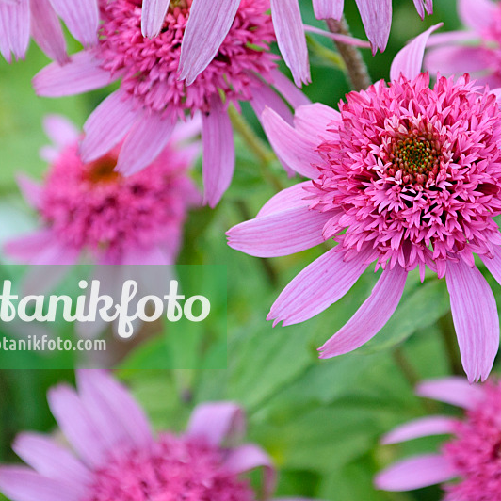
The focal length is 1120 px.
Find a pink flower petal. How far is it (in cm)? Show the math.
Position in the image: (474, 318)
Edges: (462, 261), (484, 379)
Span in pixels = √((484 - 462)² + (379 - 261)²) = 120 px
Physical span ≈ 2.7 cm
Distance = focal length · physical span / span in pixels = 1120 · 2.7 / 120 = 25.2 cm
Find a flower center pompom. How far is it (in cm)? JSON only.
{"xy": [421, 171], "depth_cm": 25.3}
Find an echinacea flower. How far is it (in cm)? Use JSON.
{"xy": [418, 202], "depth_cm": 25.0}
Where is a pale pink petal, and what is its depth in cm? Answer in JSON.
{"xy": [285, 3], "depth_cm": 25.6}
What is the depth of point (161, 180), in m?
0.378
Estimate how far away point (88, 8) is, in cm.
27.5
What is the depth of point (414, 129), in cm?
25.3
